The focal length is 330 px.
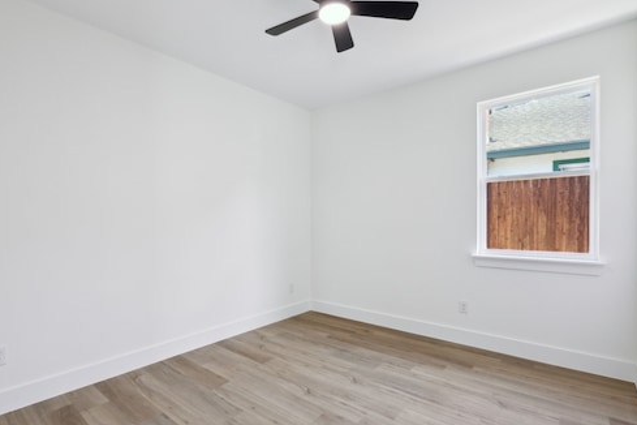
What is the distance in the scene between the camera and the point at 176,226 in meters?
2.96

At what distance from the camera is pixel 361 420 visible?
1959 millimetres

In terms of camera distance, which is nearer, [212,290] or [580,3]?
[580,3]

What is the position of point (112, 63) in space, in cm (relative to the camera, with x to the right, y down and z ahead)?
(-164, -117, 259)

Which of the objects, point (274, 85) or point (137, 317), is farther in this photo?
point (274, 85)

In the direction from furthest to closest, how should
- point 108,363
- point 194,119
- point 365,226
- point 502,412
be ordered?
point 365,226
point 194,119
point 108,363
point 502,412

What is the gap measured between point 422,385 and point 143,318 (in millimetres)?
2300

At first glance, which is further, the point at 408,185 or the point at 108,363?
the point at 408,185

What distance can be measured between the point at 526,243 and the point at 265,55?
2.89 metres

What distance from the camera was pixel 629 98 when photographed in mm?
2505

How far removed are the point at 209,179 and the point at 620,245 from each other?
349 cm

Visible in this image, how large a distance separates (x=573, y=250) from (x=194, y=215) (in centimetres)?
334

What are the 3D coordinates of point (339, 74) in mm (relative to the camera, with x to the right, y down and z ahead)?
(202, -1377, 3366)

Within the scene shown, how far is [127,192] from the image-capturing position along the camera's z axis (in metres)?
2.63

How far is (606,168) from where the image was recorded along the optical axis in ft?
8.45

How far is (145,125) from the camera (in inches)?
109

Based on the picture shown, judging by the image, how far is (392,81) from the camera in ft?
11.6

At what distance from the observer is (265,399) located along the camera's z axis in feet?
7.16

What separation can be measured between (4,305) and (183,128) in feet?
6.16

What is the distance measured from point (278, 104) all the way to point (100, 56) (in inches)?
75.9

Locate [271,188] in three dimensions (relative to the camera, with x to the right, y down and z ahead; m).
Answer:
(-0.57, -0.28, 3.92)

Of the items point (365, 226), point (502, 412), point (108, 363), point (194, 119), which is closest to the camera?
point (502, 412)

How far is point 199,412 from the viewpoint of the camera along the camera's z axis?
79.7 inches
